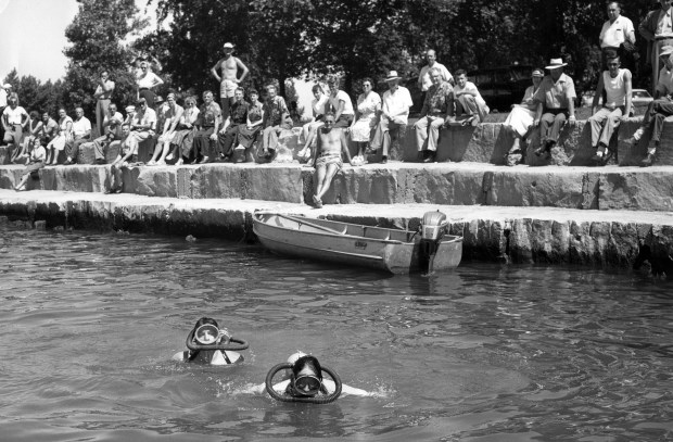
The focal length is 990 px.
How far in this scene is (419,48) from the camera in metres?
32.0

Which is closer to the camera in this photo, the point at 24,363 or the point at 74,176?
the point at 24,363

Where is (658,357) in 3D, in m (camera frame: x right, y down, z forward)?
(3.19, 1.35, 9.83)

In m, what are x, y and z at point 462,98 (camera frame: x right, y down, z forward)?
(2.29, -2.22, 17.98)

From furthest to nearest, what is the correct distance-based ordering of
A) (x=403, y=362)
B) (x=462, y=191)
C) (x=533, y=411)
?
(x=462, y=191), (x=403, y=362), (x=533, y=411)

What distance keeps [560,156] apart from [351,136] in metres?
4.22

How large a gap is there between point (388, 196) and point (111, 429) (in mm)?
10179

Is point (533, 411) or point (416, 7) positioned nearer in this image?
point (533, 411)

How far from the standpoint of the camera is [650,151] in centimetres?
1537

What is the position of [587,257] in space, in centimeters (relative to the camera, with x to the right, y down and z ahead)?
(362, 53, 1429)

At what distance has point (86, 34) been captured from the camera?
1951 inches

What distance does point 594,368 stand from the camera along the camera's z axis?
31.3ft

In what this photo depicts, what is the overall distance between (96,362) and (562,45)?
62.1ft

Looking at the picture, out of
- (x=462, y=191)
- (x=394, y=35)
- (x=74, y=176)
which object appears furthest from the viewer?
(x=394, y=35)

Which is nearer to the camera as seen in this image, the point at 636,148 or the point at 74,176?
the point at 636,148

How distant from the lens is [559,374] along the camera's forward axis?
940 centimetres

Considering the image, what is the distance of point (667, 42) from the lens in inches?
642

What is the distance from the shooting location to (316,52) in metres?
33.3

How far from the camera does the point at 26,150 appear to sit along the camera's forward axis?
94.6 feet

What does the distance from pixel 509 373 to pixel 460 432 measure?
1.74 m

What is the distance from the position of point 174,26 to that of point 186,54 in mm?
1558

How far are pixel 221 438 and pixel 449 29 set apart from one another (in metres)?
23.5

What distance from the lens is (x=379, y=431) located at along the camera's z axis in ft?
26.1
